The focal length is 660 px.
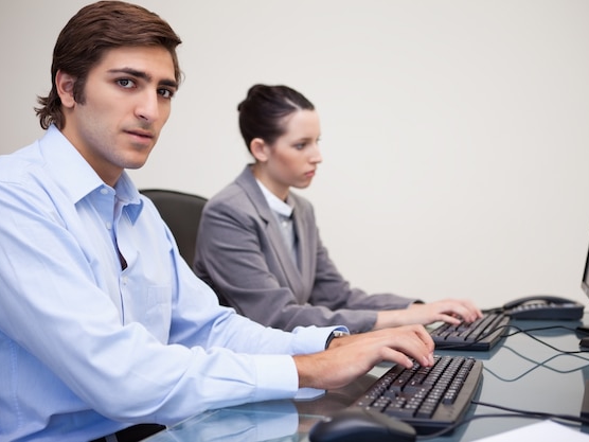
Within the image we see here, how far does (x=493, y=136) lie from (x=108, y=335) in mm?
2319

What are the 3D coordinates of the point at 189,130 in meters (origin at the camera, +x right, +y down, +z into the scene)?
(-0.46, -0.39, 2.88)

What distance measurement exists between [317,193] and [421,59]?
746mm

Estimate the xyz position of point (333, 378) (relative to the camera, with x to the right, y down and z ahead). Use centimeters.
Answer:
(6, 25, 105)

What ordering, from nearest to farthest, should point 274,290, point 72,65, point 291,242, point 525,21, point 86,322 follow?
point 86,322, point 72,65, point 274,290, point 291,242, point 525,21

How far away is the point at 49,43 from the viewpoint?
2.72 m

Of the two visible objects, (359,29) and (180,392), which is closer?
(180,392)

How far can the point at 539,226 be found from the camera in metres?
2.92

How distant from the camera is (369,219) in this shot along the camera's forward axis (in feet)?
9.71

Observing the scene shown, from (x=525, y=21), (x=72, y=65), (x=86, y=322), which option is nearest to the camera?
(x=86, y=322)

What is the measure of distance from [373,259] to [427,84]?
812 millimetres

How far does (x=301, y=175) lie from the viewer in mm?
2291

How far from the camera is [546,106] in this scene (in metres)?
2.90

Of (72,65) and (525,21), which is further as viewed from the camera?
(525,21)

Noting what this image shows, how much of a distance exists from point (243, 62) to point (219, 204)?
105 centimetres

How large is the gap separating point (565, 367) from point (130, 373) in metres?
0.82

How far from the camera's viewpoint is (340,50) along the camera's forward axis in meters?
2.92

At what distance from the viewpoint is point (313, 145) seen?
232 cm

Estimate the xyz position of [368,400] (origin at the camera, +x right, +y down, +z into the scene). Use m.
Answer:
(0.10, 0.24, 0.90)

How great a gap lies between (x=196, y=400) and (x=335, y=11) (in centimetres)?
226

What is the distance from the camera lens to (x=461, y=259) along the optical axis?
296cm

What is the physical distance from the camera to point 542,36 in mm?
2870

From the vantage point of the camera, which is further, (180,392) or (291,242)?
(291,242)
